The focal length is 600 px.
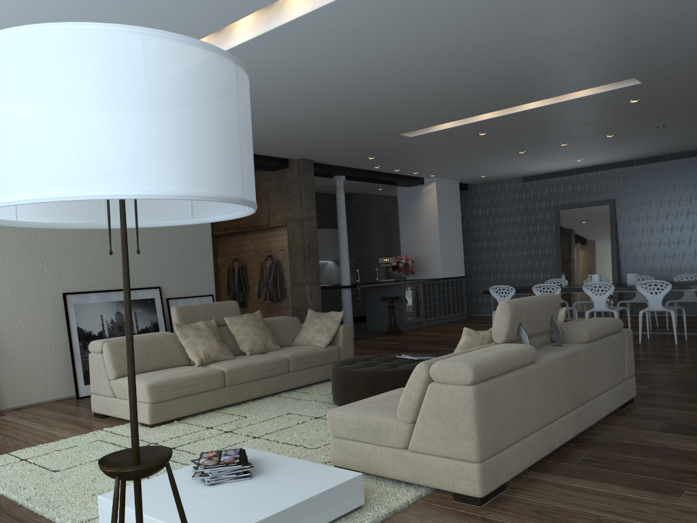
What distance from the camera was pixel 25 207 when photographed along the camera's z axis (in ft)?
5.61

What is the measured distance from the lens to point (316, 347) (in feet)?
21.2

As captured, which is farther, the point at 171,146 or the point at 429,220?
the point at 429,220

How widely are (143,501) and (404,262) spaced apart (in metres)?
9.44

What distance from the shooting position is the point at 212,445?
166 inches

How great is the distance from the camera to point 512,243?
13.2m

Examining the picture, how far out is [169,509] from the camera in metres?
2.64

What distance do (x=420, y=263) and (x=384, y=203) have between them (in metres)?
2.63

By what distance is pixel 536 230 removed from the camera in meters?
12.9

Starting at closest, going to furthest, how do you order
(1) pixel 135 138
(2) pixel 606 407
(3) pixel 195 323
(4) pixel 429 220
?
(1) pixel 135 138
(2) pixel 606 407
(3) pixel 195 323
(4) pixel 429 220

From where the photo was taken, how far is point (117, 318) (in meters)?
6.93

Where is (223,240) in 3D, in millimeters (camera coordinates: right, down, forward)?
(-2262, -376, 10934)

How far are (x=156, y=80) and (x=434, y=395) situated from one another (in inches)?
87.7

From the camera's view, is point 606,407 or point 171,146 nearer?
point 171,146

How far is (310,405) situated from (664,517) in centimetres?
316

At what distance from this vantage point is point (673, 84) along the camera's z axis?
21.6 ft

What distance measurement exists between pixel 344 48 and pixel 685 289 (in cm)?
598

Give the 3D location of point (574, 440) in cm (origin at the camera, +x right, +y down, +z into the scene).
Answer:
(146, 116, 391)

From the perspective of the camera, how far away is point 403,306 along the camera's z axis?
1136 centimetres

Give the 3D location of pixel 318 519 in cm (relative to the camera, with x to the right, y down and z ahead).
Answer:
(-13, 116, 272)

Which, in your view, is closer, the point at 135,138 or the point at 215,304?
the point at 135,138

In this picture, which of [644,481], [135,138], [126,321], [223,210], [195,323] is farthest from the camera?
[195,323]

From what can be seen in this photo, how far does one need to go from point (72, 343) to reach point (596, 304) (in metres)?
6.65
